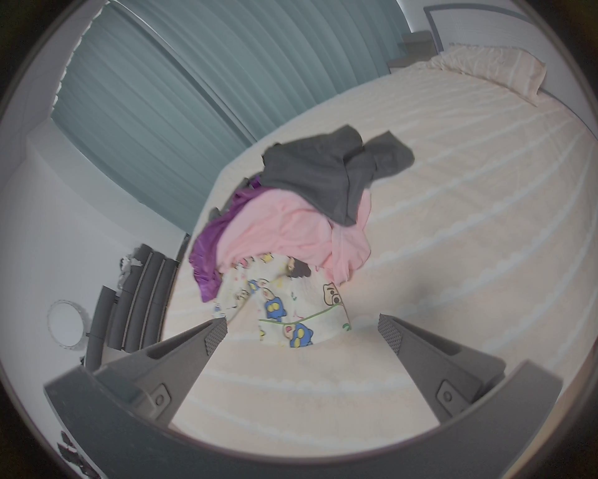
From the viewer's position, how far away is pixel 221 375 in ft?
0.76

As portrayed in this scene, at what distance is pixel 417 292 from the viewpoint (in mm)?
161

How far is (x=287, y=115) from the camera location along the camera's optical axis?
1.14 metres

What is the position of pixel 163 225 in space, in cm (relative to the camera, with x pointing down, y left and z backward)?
(-18.1, 177.0, -170.8)

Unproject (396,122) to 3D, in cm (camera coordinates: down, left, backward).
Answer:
(-33.1, -27.5, -34.7)

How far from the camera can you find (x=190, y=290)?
0.45 m

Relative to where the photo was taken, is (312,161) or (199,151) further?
(199,151)

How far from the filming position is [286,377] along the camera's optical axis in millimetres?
184

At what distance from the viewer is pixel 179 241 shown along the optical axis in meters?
1.89

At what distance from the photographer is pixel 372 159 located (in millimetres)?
293

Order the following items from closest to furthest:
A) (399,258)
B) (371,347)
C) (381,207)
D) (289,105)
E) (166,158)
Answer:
(371,347), (399,258), (381,207), (289,105), (166,158)

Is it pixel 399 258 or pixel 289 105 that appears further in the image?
pixel 289 105

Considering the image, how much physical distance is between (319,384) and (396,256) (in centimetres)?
19.8

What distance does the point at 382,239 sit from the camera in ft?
0.73

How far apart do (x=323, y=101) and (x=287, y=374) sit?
5.236 feet

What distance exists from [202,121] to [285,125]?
2.599ft

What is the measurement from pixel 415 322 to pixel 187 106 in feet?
5.83

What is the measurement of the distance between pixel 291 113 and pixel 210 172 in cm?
97.4

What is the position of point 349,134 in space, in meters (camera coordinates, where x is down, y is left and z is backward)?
(-0.224, -0.110, -0.298)

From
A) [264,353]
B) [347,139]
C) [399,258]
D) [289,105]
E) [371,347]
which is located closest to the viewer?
[371,347]

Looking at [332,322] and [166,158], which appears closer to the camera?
[332,322]

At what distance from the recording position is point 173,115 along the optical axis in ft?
3.09

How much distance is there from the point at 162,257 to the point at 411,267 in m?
2.31
